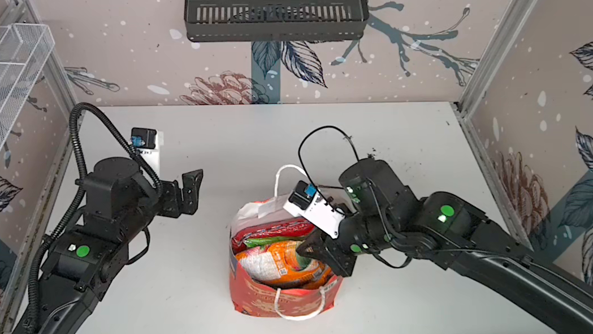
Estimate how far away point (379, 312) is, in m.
0.857
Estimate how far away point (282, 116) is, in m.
1.216
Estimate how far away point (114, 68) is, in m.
1.176
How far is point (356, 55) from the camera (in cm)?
114.9
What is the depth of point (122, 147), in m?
0.608
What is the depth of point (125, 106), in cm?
125.4
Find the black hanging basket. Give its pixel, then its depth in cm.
(258, 11), 107.7 cm
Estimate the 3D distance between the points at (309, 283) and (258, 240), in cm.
11.8
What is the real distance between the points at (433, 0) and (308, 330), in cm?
83.7
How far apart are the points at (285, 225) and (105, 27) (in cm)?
70.8
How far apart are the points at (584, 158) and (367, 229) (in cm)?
55.6
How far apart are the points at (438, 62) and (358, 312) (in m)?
0.726
